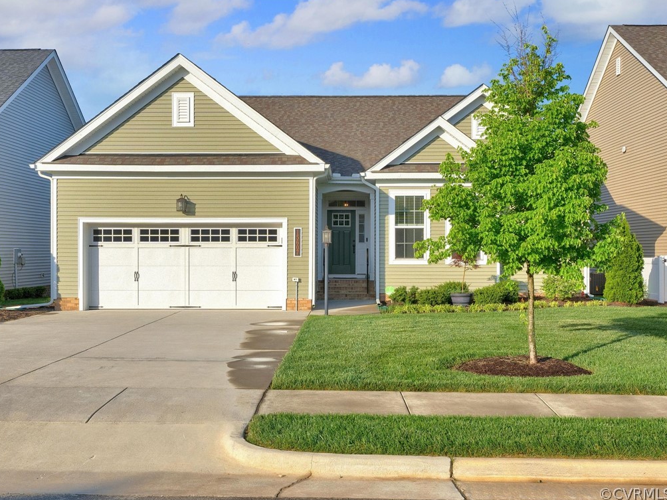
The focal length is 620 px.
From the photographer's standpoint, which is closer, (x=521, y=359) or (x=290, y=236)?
(x=521, y=359)

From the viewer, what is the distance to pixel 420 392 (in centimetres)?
787

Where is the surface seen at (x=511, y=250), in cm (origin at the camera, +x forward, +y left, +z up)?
(880, -251, 0)

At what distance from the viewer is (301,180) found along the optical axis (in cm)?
1730

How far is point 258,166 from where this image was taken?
1697 cm

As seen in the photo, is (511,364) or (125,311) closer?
(511,364)

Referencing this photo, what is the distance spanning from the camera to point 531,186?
859 cm

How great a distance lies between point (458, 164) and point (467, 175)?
35cm

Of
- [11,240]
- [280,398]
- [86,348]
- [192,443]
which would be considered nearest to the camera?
[192,443]

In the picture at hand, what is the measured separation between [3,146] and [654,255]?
22469 mm

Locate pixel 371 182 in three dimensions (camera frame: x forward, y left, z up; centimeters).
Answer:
(1837, -112, 199)

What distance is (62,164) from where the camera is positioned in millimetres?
17116

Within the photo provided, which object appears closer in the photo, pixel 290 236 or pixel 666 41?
pixel 290 236

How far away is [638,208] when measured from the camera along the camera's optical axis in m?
22.1

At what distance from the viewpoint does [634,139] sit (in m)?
22.2

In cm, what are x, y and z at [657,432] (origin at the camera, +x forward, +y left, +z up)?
(606, -314, -177)

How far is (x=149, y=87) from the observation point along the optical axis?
17.2 meters

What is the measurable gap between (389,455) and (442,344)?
5645 mm

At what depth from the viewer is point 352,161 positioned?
65.2 feet

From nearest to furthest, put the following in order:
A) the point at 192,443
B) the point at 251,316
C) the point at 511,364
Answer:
the point at 192,443 → the point at 511,364 → the point at 251,316

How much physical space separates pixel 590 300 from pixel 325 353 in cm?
1162

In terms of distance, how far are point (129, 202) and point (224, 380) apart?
10.4 metres

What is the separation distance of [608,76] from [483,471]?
2274 cm
